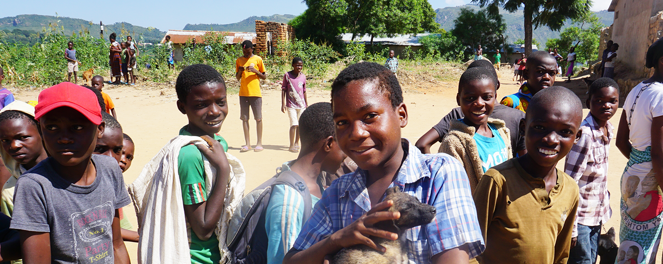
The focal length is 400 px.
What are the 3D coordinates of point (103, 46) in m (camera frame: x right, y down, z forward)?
(-10.25, -3.88, 18.35)

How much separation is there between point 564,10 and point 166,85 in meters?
23.4

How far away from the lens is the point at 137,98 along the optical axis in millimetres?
12688

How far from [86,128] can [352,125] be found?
1231 millimetres

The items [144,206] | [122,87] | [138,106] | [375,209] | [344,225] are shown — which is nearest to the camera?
[375,209]

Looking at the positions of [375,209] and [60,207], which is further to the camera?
[60,207]

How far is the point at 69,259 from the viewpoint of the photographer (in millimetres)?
1765

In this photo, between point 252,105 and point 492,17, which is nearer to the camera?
point 252,105

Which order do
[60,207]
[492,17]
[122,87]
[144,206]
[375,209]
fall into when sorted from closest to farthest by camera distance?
[375,209] < [60,207] < [144,206] < [122,87] < [492,17]

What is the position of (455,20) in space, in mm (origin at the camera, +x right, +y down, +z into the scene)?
(9964, -8960, 31055)

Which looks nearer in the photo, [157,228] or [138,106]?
[157,228]

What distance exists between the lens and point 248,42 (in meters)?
7.26

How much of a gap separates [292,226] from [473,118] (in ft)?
4.69

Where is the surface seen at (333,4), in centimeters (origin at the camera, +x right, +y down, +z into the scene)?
(15, -1001, 3083)

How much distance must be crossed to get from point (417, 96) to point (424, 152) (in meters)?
11.7

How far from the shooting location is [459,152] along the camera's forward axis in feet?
7.30

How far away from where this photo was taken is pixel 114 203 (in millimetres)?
1921

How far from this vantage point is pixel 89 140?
1.78 m

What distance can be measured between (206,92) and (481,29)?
32198mm

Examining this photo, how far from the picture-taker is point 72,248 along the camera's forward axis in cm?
176

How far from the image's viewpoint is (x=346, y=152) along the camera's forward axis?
131 cm

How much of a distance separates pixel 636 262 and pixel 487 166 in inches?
50.9

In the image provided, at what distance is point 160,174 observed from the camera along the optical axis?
192 centimetres
